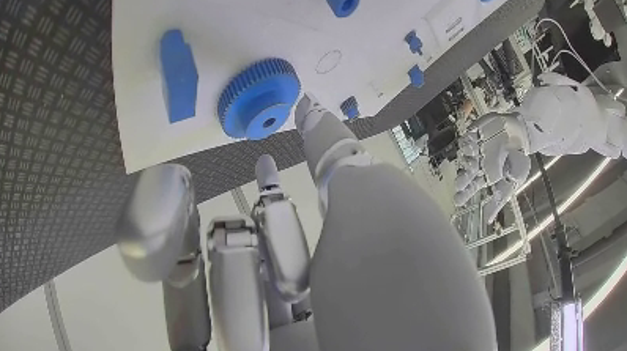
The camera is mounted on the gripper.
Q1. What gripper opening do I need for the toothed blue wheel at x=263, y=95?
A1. 54 mm

